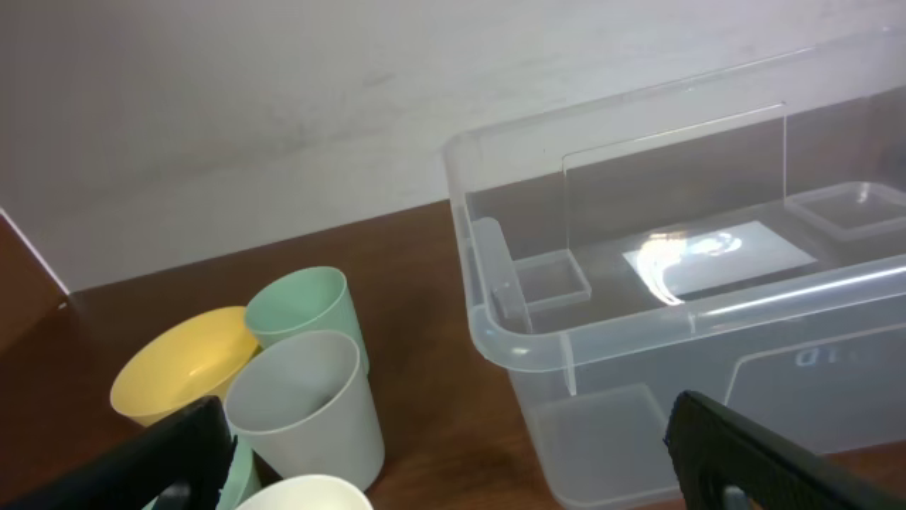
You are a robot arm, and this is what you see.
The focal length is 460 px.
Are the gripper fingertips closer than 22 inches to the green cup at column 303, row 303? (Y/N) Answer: Y.
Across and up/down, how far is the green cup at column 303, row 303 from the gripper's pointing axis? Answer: 4.7 inches left; 4.8 inches down.
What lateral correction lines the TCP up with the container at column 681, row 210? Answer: 8.3 inches right.
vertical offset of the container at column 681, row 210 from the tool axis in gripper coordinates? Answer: 3.0 inches down.
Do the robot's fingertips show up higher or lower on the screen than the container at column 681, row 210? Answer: Lower.
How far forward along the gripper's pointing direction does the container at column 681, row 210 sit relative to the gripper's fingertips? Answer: 12.9 inches.
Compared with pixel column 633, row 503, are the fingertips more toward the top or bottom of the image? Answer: Top.
